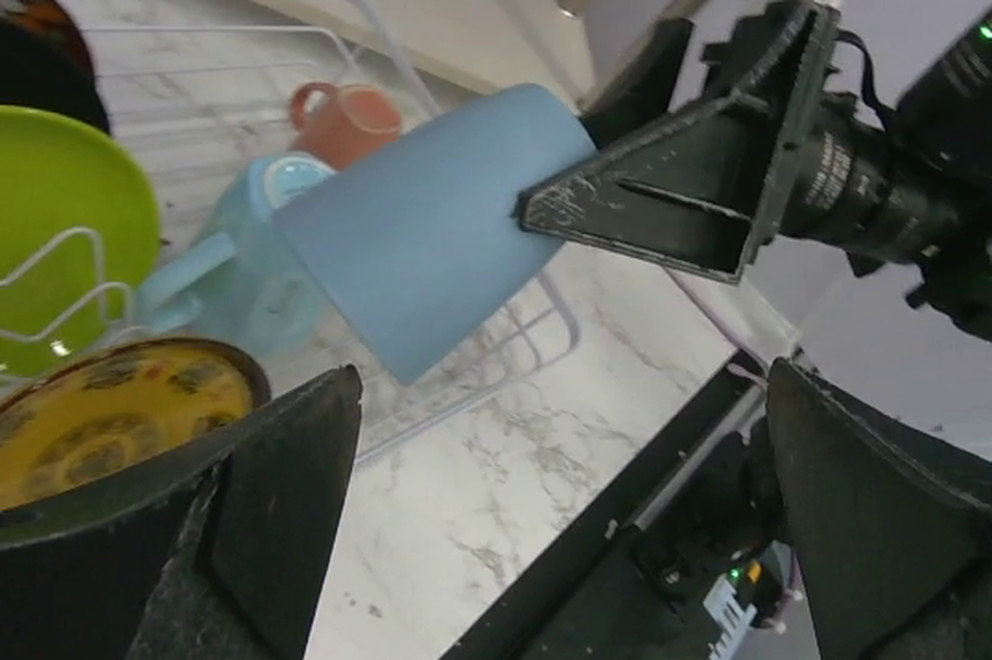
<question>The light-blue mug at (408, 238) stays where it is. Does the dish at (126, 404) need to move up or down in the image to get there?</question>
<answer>up</answer>
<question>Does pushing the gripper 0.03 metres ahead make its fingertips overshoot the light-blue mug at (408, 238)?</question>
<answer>no</answer>
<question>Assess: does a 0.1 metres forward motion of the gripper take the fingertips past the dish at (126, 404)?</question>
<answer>yes</answer>
